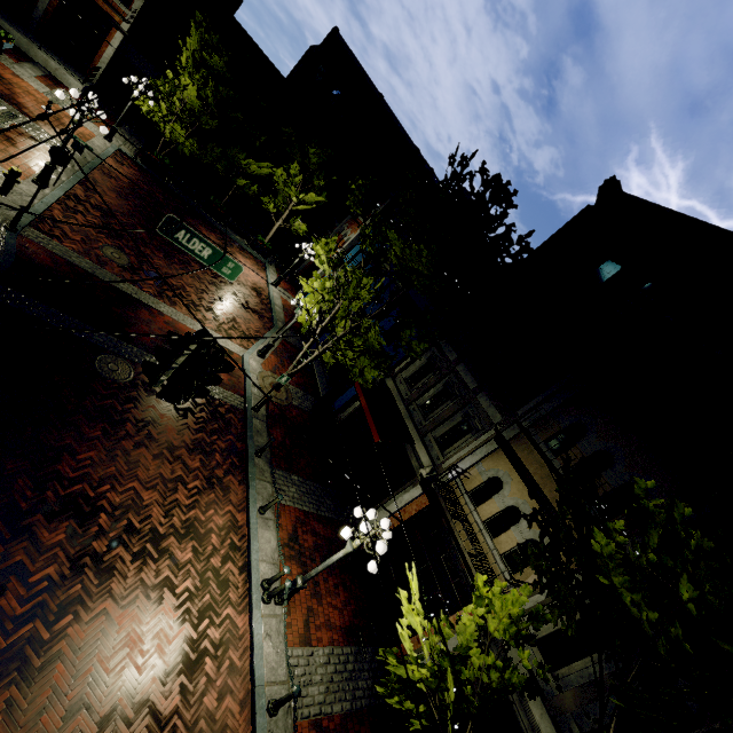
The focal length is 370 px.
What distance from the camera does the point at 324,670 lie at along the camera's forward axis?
873 centimetres

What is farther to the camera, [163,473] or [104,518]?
[163,473]

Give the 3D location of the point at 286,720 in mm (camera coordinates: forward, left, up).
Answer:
(7391, 1605, -7148)

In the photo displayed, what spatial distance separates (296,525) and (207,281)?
12.2 metres

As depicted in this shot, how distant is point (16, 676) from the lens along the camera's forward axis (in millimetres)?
5254

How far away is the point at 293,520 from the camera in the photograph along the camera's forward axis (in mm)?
11234

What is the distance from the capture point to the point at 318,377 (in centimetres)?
1933

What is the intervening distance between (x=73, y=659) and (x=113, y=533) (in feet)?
6.87

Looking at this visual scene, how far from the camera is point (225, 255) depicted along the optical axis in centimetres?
752

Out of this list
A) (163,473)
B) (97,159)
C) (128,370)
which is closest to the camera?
(163,473)

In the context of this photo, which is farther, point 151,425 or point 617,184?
point 617,184

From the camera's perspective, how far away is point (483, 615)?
6.95 meters

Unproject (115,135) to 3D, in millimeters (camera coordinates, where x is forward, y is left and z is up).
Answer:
(20172, 13837, 12702)

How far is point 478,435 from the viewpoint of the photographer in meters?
11.9

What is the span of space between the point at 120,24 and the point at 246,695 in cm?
3096

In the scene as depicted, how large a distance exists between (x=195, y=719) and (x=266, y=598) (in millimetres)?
2442

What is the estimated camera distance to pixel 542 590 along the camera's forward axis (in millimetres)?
5184

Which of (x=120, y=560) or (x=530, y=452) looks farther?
(x=530, y=452)

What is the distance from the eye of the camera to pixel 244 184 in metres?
22.2

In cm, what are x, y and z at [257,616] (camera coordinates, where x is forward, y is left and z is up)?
(834, 249, -569)

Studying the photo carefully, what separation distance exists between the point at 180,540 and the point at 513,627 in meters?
7.10

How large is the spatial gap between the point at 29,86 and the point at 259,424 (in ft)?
62.5

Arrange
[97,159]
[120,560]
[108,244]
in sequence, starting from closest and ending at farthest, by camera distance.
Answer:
[120,560] < [108,244] < [97,159]
